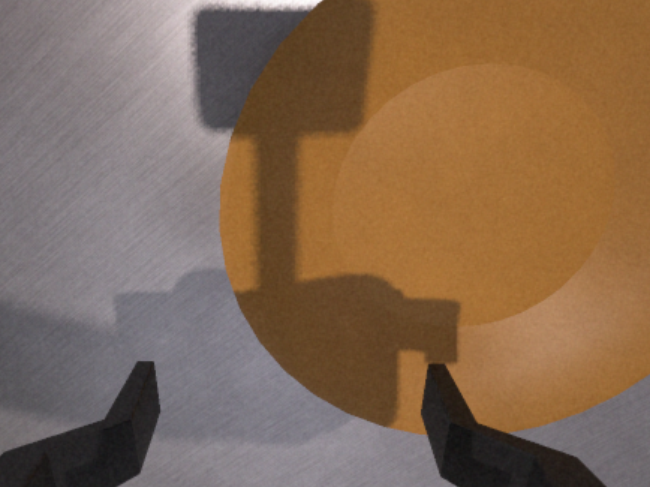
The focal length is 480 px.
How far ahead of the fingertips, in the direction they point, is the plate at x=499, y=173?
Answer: Roughly 5.4 cm.
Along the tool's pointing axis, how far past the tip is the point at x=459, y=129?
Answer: Roughly 5.5 cm.
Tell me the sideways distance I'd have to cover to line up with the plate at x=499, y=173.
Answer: 7.3 cm to the right.
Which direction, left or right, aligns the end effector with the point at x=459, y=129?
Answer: Confirmed: right.
